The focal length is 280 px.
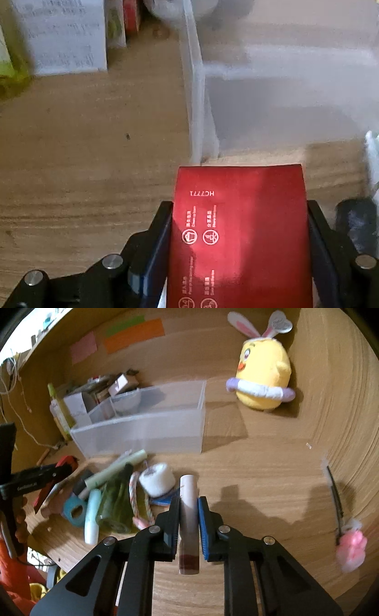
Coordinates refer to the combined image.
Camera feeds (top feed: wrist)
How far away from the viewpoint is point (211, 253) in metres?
0.10

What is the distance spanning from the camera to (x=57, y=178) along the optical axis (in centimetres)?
18.6

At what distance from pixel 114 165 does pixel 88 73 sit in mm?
122

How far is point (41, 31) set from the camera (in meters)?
0.23

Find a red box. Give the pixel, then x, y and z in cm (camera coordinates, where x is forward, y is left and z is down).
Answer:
[240, 280], at (9.1, -1.6, 4.5)

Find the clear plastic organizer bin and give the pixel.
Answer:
[313,79]

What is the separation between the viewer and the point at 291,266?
0.296ft

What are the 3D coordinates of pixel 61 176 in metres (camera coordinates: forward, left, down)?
(0.187, 0.092, 0.017)

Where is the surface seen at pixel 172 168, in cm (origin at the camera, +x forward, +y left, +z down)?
(19.2, 1.1, 1.0)

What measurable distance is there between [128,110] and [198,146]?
0.08 meters

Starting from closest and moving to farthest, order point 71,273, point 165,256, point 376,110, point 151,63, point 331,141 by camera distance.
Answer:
1. point 165,256
2. point 71,273
3. point 376,110
4. point 331,141
5. point 151,63

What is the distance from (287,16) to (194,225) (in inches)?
10.07

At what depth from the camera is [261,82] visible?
14.1 cm

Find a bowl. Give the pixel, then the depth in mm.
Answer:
[165, 4], 275 mm

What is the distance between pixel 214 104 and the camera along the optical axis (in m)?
0.15

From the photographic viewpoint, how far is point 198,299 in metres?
0.09

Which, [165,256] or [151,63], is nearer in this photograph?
[165,256]

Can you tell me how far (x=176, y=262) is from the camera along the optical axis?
0.10 meters

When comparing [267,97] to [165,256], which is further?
[267,97]

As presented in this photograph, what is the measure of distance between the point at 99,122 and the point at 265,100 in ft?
0.44
